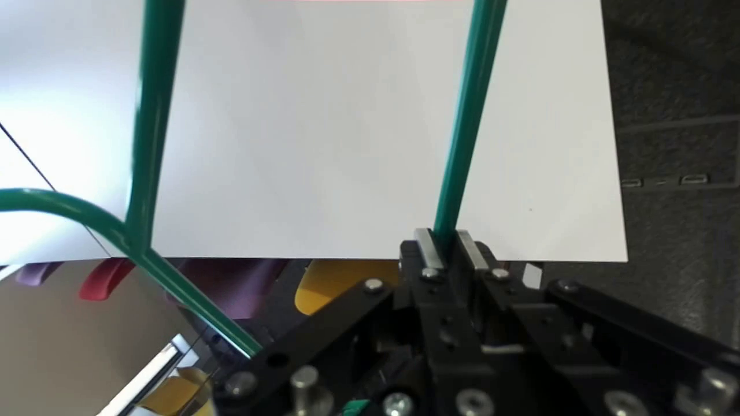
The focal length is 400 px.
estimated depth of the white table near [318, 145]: 0.65 meters.
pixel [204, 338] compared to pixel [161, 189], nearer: Pixel [161, 189].
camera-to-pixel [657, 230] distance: 1.23 meters.
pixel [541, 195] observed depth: 0.52 meters.
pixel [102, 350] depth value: 2.90 meters.
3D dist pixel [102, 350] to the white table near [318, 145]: 3.13 meters.
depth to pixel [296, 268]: 2.25 meters.
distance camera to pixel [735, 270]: 1.19 meters.
